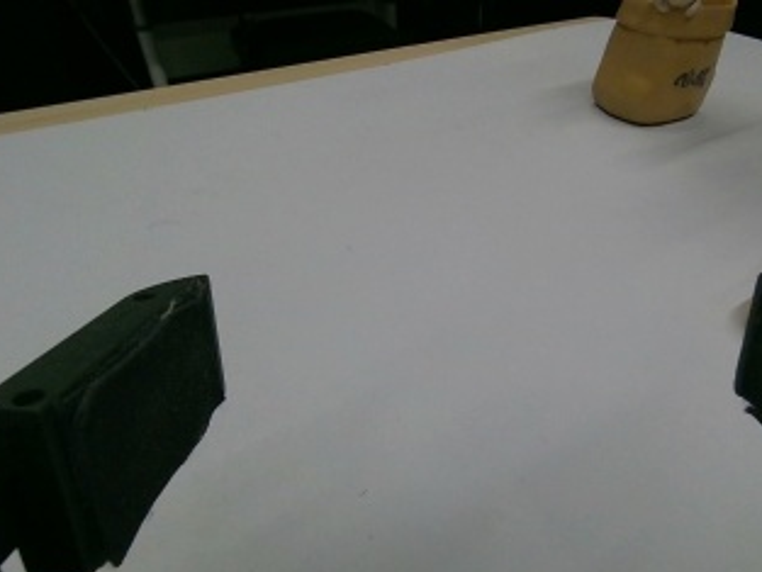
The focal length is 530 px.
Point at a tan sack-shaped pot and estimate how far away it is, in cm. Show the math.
Pixel: (656, 71)
Opposite edges: (611, 36), (715, 72)
Size in pixels = sqrt((715 - 611)^2 + (72 - 36)^2) = 110 px
Actual size: about 7.7 cm
Depth = focal length * actual size / size in pixels = 530 * 7.7 / 110 = 37.1 cm
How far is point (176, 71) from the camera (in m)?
1.478
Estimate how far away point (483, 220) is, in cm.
28.0
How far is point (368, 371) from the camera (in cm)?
19.9
